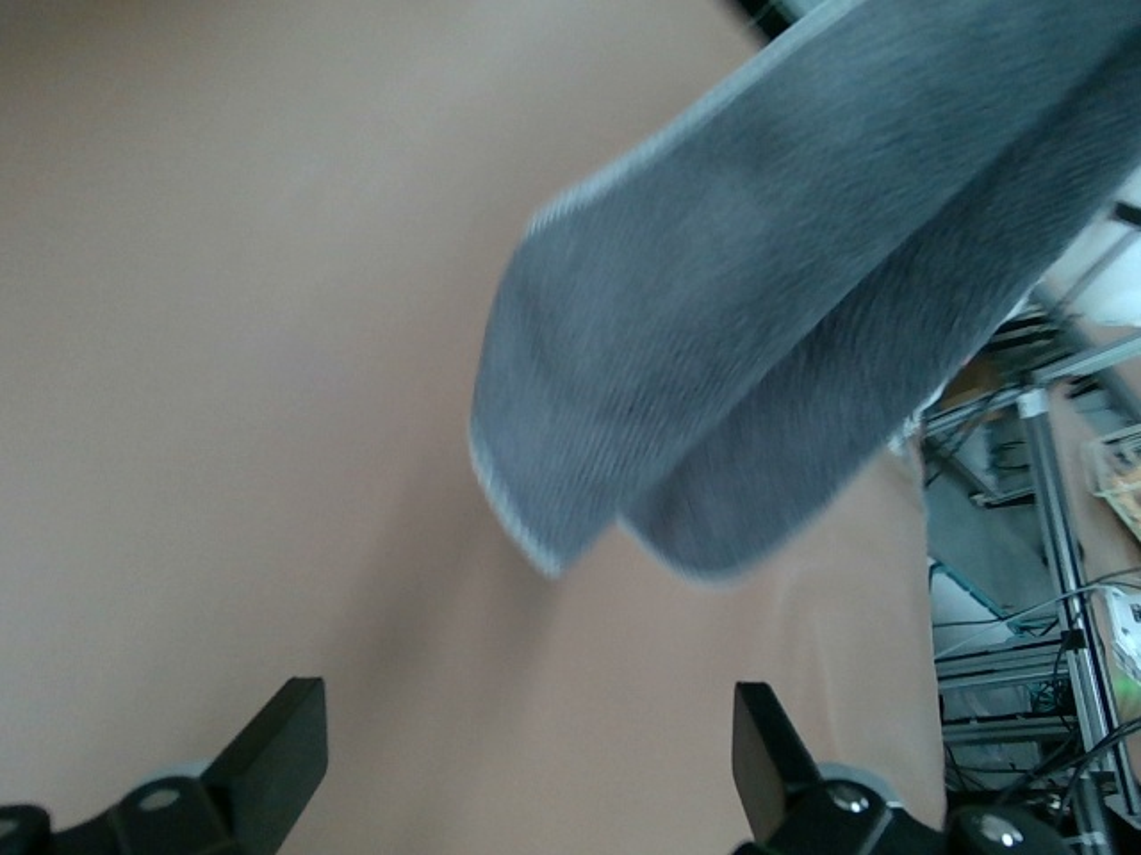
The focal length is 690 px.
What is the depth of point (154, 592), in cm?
39.6
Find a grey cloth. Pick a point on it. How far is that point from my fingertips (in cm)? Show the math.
Where the fingertips would meet: pixel (532, 696), depth ~ 16.4 cm
Grey cloth: pixel (722, 319), depth ~ 23.4 cm
Forward = object depth - fingertip depth = 23.4 - 16.4 = 7.0 cm
Right of the fingertips ~ 6.0 cm
Down from the fingertips ~ -10.1 cm
Total distance = sqrt(forward**2 + right**2 + down**2) = sqrt(7.0**2 + 6.0**2 + (-10.1)**2) = 13.7 cm
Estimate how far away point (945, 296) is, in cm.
24.1
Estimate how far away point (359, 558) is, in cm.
48.0
